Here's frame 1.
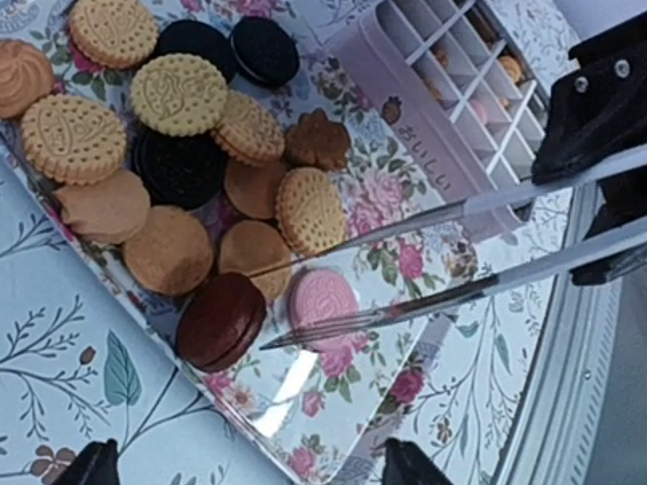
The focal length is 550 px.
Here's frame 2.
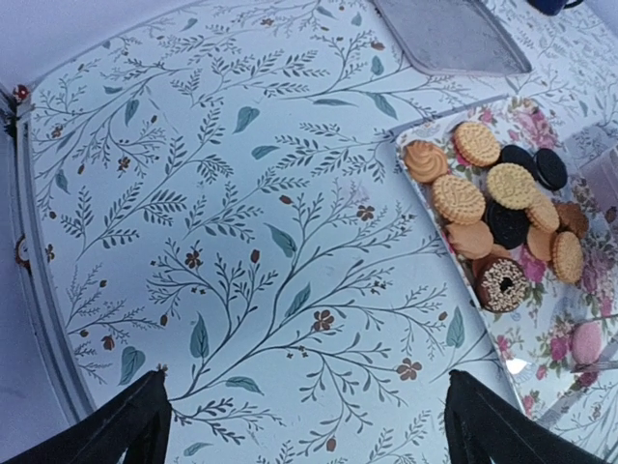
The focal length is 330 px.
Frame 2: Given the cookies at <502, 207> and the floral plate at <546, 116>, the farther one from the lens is the floral plate.
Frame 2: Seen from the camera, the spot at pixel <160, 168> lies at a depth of 26.0 cm.
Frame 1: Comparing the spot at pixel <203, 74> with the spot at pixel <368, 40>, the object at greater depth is the spot at pixel <368, 40>.
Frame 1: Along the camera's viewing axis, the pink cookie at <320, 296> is 29.2 cm out.
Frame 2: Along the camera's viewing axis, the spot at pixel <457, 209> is 23.6 cm out.
